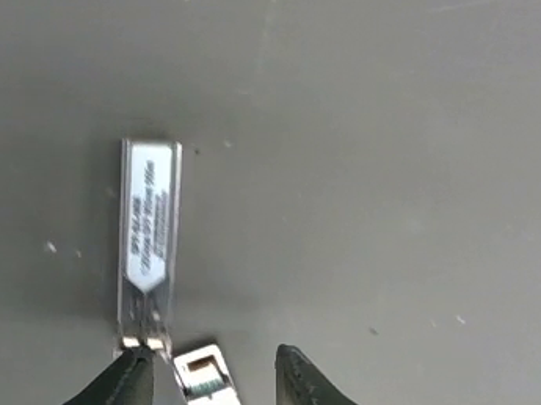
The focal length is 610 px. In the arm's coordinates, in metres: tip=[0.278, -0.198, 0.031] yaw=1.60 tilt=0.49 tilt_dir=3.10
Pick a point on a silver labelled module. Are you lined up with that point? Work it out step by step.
Silver labelled module: pixel (149, 165)
Spot straight below the gripper: (210, 328)
Gap right in the picture ≈ -0.014 m
Gap up in the picture ≈ 0.045 m
Picture right, in the arm's axes = (cos(yaw), sin(yaw)) = (cos(1.60), sin(1.60)) = (-0.029, 1.000)
Picture up, in the arm's axes = (-sin(yaw), cos(yaw)) = (-1.000, -0.029)
Move = gap right · picture right + gap up · picture up = -0.014 · (-0.029, 1.000) + 0.045 · (-1.000, -0.029) = (-0.045, -0.015) m
Goal = tip + move = (0.278, -0.198) + (-0.045, -0.015) = (0.233, -0.213) m
Length of the move = √((-0.045)² + (-0.015)²) = 0.047 m
Lined up (within 0.02 m)? 0.047 ≥ 0.02, so no
